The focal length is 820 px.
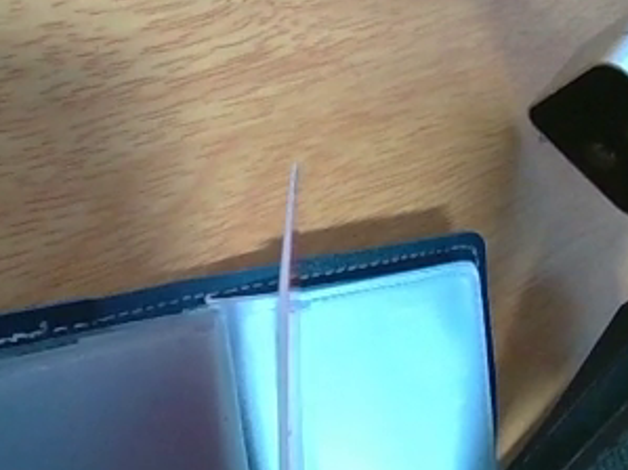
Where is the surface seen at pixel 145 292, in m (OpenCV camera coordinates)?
(-0.026, 0.009, 0.124)

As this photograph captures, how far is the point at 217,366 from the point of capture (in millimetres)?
120

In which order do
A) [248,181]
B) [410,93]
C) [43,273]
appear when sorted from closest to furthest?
[43,273] → [248,181] → [410,93]

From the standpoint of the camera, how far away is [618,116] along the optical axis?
0.19 meters

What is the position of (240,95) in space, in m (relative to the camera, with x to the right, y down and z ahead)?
(-0.013, -0.024, 0.145)

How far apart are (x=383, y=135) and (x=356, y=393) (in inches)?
2.26

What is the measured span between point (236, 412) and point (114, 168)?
0.134ft

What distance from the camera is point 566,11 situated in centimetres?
24.4

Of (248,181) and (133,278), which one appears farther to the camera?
(248,181)

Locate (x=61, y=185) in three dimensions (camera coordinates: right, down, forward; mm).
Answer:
(-36, -7, 117)

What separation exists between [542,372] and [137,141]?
13.3cm

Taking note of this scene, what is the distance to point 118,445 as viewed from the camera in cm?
10.6

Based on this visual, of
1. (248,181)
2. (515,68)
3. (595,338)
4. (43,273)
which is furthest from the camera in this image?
(595,338)

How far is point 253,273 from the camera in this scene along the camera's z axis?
0.14m

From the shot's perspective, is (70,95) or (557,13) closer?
(70,95)

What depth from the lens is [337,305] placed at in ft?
0.47

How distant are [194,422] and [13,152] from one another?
4.5 centimetres

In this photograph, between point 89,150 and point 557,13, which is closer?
point 89,150

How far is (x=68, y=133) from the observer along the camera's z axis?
0.12 meters

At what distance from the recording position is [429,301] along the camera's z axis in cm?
16.1

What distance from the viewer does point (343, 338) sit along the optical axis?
14.2 cm

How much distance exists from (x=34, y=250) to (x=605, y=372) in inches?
5.26

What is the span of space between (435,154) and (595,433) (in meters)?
0.07
